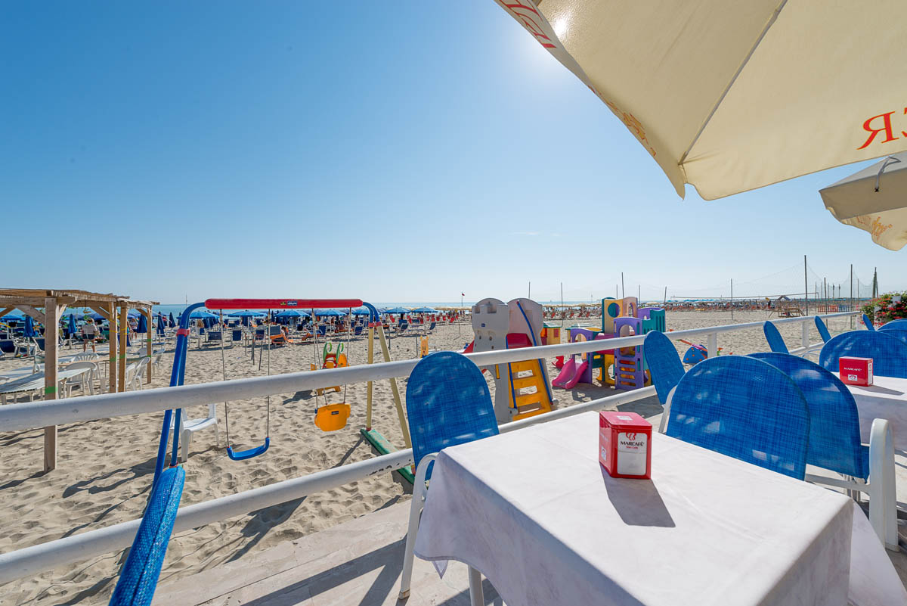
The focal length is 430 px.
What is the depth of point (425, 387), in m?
2.154
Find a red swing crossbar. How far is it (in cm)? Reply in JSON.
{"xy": [281, 302], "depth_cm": 363.7}
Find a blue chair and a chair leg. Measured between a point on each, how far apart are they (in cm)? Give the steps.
Blue chair: pixel (843, 440), depth ≈ 203.0 cm
Chair leg: pixel (413, 525), depth ≈ 191.9 cm
Gap in the image plane ≈ 204.0 cm
Depth gap = 203.0 − 191.9 = 11.1 cm
Total distance = √(gap in the image plane² + depth gap²) = √(204.0² + 11.1²) = 204.3 cm
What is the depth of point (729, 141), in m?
2.384
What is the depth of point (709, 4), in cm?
190.4
